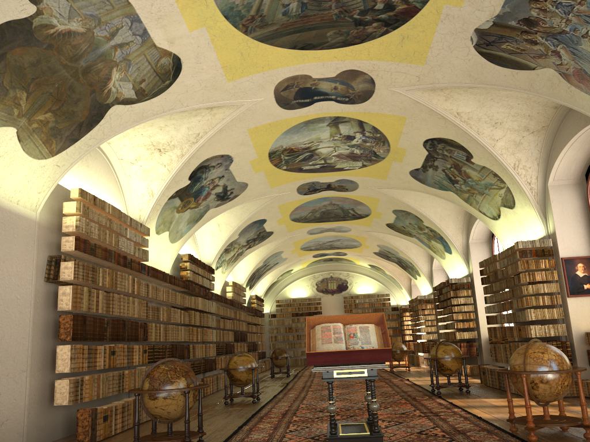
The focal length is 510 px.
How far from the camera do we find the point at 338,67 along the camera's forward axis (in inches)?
446

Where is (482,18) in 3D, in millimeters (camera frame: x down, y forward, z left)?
(-3738, 8951, -3286)

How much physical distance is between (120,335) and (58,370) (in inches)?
85.4

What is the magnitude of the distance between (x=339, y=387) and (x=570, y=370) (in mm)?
11145

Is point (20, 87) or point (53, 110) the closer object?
point (20, 87)

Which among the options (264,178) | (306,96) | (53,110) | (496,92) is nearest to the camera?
(53,110)

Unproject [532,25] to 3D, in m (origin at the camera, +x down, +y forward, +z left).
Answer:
(-3.48, 8.62, -4.01)

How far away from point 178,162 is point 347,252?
72.9 feet

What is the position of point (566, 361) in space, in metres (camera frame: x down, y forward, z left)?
(1.95, 7.61, -4.04)

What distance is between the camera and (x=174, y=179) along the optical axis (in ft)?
45.7

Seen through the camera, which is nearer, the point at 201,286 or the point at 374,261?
the point at 201,286

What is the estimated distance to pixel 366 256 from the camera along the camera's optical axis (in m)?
34.5

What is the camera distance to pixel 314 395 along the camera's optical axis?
15.2m

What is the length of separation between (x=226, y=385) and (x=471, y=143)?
30.7 ft

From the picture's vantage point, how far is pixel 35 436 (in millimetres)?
9107

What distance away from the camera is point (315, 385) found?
18.7 m

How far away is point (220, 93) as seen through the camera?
11420mm

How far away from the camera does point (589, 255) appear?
42.1ft

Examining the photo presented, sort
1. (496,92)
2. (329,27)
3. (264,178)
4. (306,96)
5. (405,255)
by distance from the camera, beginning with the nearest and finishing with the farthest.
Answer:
(329,27) < (496,92) < (306,96) < (264,178) < (405,255)

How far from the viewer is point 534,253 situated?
12914mm

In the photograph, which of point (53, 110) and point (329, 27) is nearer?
point (53, 110)

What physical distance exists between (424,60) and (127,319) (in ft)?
31.9

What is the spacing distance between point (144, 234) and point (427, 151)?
27.5 feet
